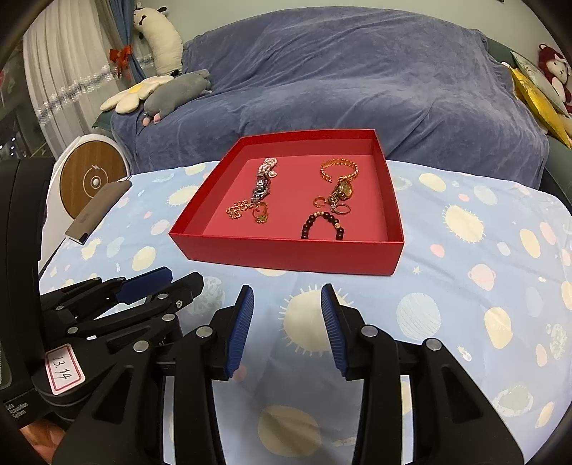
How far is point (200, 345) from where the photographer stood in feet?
0.22

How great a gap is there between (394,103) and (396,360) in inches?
31.05

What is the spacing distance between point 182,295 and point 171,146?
1000 millimetres

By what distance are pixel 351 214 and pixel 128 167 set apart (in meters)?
1.27

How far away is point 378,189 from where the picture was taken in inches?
11.02

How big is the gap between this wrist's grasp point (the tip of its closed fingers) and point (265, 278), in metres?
0.10

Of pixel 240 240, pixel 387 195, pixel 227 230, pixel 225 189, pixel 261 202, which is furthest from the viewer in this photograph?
pixel 225 189

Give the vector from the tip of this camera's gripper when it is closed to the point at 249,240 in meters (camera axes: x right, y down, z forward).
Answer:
(-0.034, -0.029, 0.066)

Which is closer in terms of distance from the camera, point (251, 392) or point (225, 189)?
point (251, 392)

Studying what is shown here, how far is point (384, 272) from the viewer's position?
0.633 ft

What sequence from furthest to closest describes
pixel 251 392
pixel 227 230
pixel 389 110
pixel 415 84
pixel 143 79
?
1. pixel 143 79
2. pixel 415 84
3. pixel 389 110
4. pixel 227 230
5. pixel 251 392

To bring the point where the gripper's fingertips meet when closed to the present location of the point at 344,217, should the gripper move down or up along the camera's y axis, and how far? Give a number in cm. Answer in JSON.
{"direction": "up", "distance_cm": 5.5}

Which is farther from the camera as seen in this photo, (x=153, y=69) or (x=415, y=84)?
(x=153, y=69)

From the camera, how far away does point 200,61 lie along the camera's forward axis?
3.538 feet

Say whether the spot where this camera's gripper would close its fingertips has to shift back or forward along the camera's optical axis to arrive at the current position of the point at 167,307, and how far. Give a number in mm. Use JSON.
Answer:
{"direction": "back", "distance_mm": 25}

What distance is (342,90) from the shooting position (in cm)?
66.3

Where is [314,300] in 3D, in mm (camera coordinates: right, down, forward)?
(26, 64, 197)

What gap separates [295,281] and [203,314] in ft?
0.33

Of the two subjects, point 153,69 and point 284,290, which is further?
point 153,69

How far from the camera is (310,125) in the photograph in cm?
70.0

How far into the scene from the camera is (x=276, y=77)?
90.7 centimetres

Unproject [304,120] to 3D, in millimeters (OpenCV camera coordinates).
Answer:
(62, -390, 698)

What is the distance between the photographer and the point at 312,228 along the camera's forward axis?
0.26m

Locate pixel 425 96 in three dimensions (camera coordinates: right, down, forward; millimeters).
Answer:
(532, -520, 594)

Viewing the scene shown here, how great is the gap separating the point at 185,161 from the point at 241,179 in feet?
2.39

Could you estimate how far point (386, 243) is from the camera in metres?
0.16

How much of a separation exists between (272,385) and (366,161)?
33.4 cm
